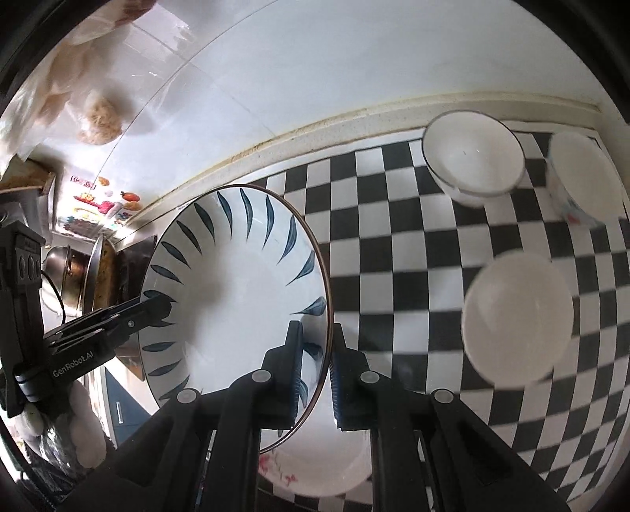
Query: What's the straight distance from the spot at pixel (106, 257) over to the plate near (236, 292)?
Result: I'd say 50.8 cm.
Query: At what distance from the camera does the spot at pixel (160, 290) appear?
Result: About 19.2 cm.
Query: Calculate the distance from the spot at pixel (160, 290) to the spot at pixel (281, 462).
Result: Roughly 26.5 cm.
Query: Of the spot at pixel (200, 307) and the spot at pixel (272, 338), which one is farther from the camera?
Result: I think the spot at pixel (200, 307).
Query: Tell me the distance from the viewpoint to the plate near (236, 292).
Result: I'd say 17.5 cm.
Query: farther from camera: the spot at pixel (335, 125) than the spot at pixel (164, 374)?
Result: yes
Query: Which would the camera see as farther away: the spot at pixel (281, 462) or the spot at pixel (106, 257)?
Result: The spot at pixel (106, 257).
